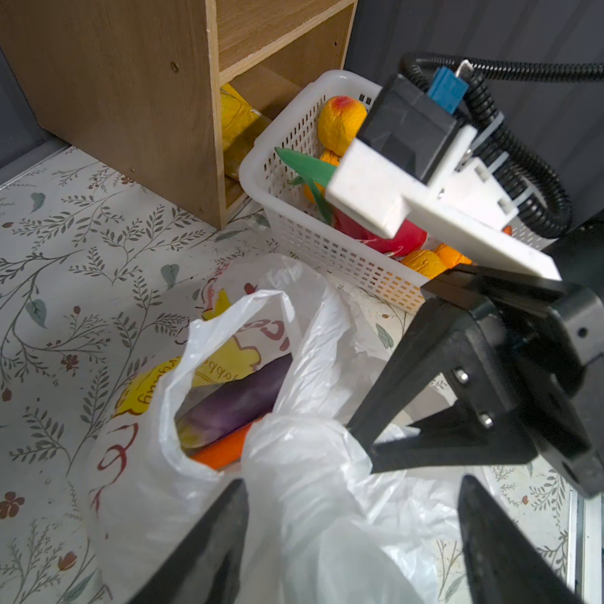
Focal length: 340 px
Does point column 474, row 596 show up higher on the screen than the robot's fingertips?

No

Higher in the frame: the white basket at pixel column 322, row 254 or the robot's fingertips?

The white basket at pixel column 322, row 254

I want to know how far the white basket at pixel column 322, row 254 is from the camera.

386 millimetres

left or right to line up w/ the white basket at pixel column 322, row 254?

Left

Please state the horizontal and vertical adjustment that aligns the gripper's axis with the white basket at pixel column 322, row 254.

Left 28 millimetres, down 40 millimetres

